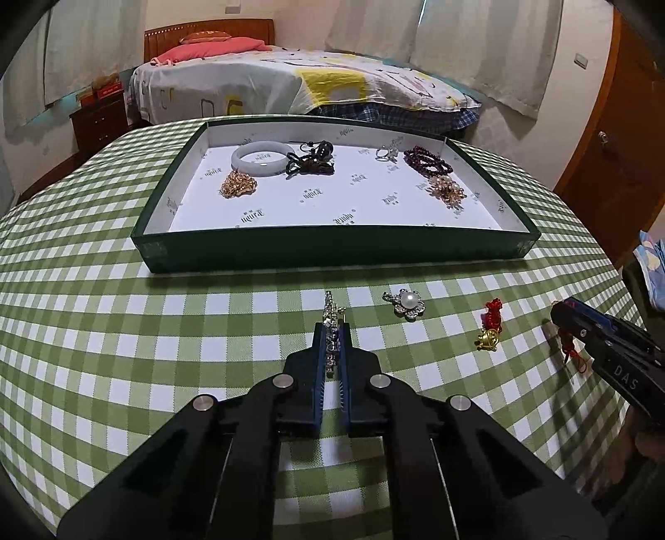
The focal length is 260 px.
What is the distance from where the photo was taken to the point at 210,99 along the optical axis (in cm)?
59.5

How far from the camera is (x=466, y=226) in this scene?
0.742 feet

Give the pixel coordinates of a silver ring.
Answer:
(386, 153)

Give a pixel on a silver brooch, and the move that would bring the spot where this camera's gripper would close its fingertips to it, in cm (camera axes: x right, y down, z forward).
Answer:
(331, 315), offset (-0.1, -0.9, 0.9)

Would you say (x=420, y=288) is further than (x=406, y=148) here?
No

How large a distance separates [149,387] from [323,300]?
0.12 m

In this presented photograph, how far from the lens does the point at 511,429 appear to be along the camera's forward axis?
0.343 feet

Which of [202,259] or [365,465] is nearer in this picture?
[365,465]

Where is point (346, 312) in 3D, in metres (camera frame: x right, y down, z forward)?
(0.008, 0.026, 0.148)

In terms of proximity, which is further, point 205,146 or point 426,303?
point 205,146

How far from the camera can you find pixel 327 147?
0.27 m

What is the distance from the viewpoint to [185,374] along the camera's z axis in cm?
10.9

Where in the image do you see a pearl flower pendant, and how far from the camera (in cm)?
(410,304), 15.2 cm

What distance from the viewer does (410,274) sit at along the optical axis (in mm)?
176

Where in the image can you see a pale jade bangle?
[260, 159]

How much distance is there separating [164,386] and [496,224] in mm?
324

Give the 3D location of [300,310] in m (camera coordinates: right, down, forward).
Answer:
(-0.018, 0.024, 0.145)

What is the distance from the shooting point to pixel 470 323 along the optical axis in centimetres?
15.4

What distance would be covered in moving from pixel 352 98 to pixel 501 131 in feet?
4.42

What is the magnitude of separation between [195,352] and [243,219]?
0.11 m

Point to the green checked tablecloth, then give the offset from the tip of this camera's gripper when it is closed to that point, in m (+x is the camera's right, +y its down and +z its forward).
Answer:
(124, 332), offset (-0.126, 0.004, -0.017)

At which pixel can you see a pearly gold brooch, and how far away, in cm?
[448, 189], 25.2 cm

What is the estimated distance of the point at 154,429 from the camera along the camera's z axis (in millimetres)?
85
